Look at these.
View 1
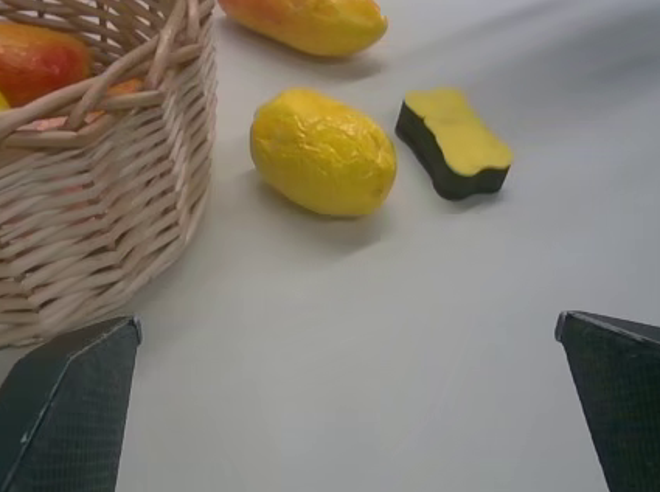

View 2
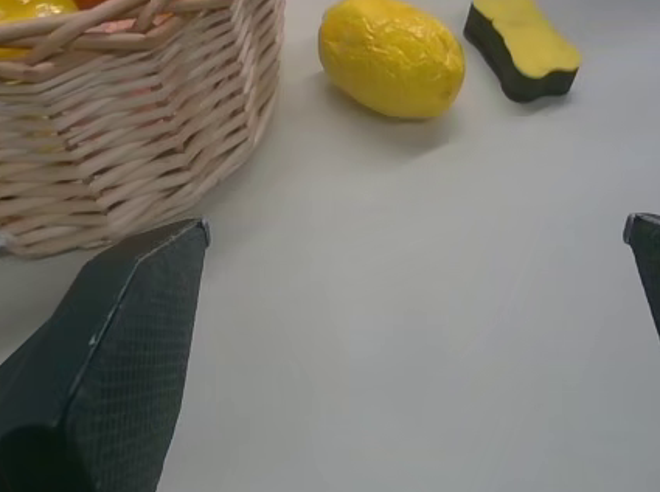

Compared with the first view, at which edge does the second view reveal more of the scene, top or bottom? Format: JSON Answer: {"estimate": "bottom"}
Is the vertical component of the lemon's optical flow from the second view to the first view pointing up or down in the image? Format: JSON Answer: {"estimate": "down"}
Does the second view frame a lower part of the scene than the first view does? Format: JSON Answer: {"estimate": "yes"}
